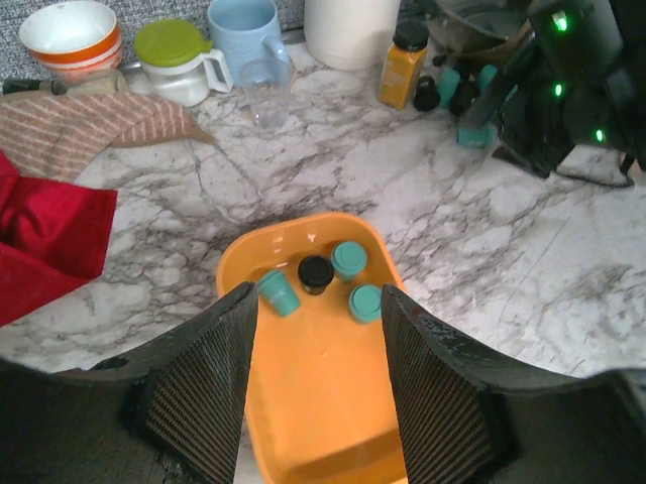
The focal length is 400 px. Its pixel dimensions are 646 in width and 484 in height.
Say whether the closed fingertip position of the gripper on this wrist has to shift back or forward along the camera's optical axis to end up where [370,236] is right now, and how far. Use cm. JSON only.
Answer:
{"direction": "forward", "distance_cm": 24.5}

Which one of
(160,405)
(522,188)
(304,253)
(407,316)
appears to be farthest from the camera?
(522,188)

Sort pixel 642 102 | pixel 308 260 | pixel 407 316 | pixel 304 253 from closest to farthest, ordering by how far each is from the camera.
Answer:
1. pixel 407 316
2. pixel 642 102
3. pixel 308 260
4. pixel 304 253

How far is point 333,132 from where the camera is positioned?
53.5 centimetres

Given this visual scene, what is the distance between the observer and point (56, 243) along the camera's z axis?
0.432 metres

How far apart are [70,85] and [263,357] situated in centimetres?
41.5

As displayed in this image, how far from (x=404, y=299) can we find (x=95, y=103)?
1.607 feet

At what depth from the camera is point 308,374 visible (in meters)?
0.384

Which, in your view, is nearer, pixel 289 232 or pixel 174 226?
pixel 289 232

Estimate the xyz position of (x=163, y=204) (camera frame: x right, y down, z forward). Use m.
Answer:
(-0.190, -0.047, 0.469)

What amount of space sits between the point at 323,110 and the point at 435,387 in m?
0.522

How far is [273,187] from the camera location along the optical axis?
0.488 meters

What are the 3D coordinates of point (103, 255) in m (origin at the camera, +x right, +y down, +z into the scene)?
(-0.241, 0.013, 0.432)

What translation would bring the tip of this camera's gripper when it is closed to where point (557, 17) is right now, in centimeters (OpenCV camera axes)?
(15.9, -16.5, 10.4)

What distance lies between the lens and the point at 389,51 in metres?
0.494

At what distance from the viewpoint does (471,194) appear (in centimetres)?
49.9

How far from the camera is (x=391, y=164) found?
514 mm

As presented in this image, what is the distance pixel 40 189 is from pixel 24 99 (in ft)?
0.353

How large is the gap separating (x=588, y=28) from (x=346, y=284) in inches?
11.45

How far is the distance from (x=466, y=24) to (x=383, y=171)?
241 mm

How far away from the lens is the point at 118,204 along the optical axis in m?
0.466

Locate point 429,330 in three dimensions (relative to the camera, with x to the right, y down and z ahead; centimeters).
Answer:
(2.6, 2.1, 9.7)

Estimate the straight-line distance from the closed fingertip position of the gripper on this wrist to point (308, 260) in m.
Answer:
0.244

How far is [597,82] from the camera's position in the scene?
0.872 feet

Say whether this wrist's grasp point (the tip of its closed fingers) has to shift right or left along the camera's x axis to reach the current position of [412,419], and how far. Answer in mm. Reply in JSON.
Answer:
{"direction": "right", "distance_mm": 29}

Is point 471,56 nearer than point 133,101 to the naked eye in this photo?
No

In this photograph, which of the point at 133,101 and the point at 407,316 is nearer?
the point at 407,316
